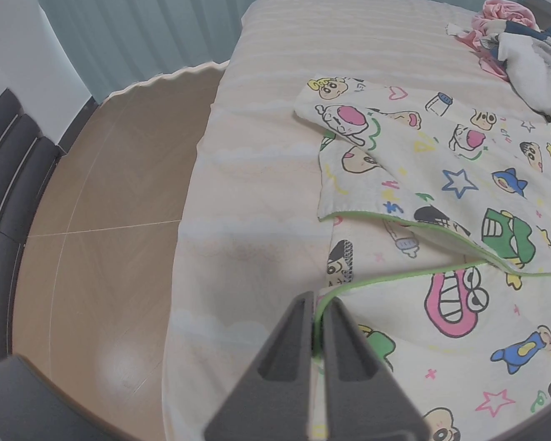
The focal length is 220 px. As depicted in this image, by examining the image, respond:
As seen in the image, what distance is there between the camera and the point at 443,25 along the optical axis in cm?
31.7

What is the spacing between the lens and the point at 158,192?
2.569 ft

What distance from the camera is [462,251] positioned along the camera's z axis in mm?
108

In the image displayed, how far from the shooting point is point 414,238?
13.7cm

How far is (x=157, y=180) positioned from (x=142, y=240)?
246 mm

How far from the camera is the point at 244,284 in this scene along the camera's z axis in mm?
154

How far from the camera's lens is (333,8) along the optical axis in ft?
1.297

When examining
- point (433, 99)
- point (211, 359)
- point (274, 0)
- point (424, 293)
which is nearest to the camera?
point (424, 293)

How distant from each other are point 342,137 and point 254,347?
0.178 metres

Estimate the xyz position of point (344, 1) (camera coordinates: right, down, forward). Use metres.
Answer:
(0.186, -0.680, 0.436)

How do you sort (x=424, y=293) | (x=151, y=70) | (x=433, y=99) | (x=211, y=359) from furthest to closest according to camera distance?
1. (x=151, y=70)
2. (x=433, y=99)
3. (x=211, y=359)
4. (x=424, y=293)

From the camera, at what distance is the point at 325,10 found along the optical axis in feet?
1.296

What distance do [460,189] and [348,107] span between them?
0.397ft

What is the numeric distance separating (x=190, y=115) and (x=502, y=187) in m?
1.146

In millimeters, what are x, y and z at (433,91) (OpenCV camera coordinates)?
(177, -143, 174)

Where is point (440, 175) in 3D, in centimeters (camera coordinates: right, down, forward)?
(12.0, -3.0, 12.7)

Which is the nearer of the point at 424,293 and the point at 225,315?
the point at 424,293

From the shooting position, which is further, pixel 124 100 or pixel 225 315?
pixel 124 100

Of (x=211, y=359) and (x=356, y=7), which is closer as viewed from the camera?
(x=211, y=359)

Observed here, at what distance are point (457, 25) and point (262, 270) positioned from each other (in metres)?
0.811

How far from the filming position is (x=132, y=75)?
1.164 metres

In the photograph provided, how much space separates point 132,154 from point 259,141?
3.224 ft

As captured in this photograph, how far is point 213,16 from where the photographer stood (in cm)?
87.1
